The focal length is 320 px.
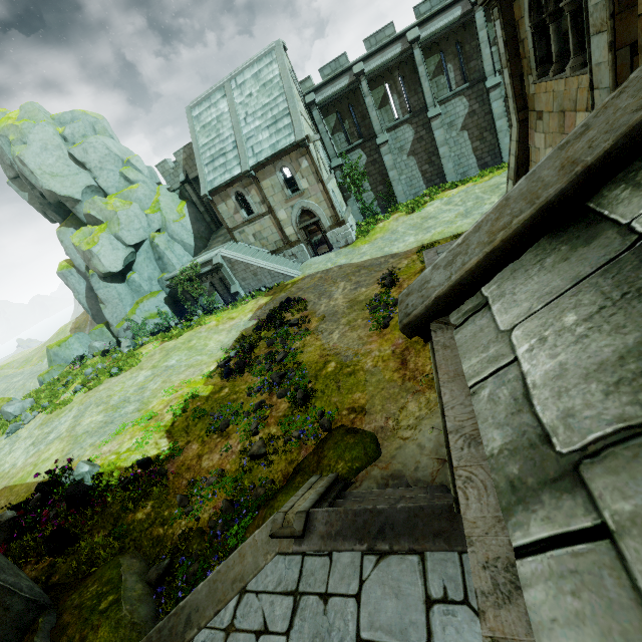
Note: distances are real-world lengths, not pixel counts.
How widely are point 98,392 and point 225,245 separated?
13552 millimetres

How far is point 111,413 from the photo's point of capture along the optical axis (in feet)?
48.5

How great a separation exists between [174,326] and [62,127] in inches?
758

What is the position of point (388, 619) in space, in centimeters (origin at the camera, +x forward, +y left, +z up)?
(431, -91, -401)

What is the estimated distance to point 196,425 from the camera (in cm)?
1229

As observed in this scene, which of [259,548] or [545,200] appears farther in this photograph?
[259,548]

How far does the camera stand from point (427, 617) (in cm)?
416

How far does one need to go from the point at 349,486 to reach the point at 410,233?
16.3 m

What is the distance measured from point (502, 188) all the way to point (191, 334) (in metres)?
20.5

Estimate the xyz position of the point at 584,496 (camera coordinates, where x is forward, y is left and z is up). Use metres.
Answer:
(1.13, -0.93, -0.62)

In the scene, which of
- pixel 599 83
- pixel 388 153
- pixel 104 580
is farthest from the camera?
pixel 388 153

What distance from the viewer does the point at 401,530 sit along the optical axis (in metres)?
5.12

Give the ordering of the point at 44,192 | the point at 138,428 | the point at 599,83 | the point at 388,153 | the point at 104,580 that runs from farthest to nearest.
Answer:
the point at 44,192 → the point at 388,153 → the point at 138,428 → the point at 104,580 → the point at 599,83

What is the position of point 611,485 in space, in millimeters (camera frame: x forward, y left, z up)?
(1070, -968, -547)

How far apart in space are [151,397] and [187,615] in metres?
11.5

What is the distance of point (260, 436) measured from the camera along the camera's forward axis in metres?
10.3

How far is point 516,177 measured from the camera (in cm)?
979

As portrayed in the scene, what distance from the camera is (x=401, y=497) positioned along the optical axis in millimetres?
6125

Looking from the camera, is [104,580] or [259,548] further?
[104,580]

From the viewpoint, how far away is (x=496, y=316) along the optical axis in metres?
2.09

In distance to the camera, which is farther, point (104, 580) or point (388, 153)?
point (388, 153)

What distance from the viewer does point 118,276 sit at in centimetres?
2603

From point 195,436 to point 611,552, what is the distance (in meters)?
12.6
